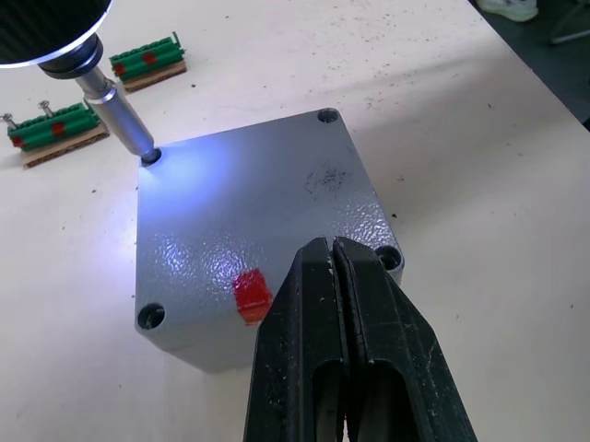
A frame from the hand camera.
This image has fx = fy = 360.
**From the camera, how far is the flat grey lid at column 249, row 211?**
Approximately 0.116 m

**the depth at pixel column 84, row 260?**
Approximately 0.173 m

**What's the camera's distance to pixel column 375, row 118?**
Approximately 0.212 m

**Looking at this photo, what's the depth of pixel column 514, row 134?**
Approximately 0.197 m

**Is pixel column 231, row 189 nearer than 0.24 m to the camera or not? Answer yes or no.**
Yes

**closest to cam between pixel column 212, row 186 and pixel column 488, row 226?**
Pixel column 212, row 186

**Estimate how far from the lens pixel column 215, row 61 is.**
Approximately 0.256 m

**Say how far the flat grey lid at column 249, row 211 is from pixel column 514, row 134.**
Approximately 0.164 m

